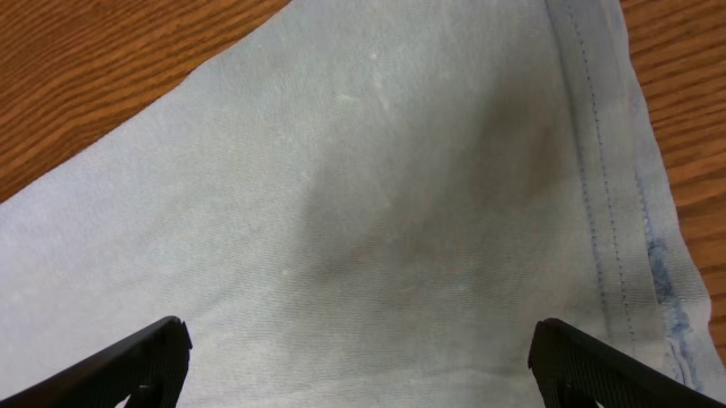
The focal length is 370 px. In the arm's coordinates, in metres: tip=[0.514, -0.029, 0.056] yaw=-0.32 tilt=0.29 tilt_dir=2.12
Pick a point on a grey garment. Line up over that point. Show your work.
Grey garment: at (381, 196)
Going straight down, the gripper lands at: (392, 254)
Gap right in the picture ≈ -0.005 m
Gap up in the picture ≈ 0.024 m
Picture right, in the arm's axes = (cos(yaw), sin(yaw)) = (cos(-0.32), sin(-0.32)) = (0.949, -0.315)
Picture up, in the arm's axes = (-sin(yaw), cos(yaw)) = (0.315, 0.949)
Move = gap right × picture right + gap up × picture up = -0.005 × (0.949, -0.315) + 0.024 × (0.315, 0.949) = (0.003, 0.024) m
Goal = tip + move = (0.514, -0.029) + (0.003, 0.024) = (0.517, -0.005) m
Length of the move = √(0.003² + 0.024²) = 0.024 m
Lined up before moving (within 0.02 m)? 0.024 ≥ 0.02, so no
